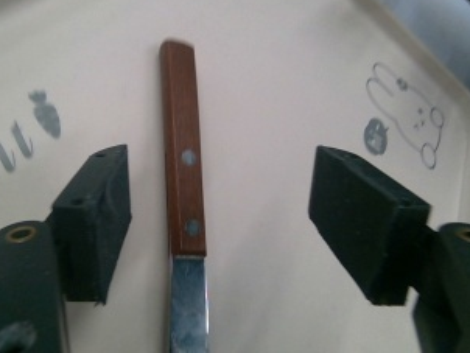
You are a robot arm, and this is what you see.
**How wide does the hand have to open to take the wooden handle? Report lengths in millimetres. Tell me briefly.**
Approximately 14 mm.

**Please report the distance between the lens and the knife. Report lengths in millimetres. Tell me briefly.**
Looks like 128 mm.

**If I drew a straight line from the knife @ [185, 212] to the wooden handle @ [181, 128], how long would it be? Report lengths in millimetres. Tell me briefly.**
About 36 mm apart.

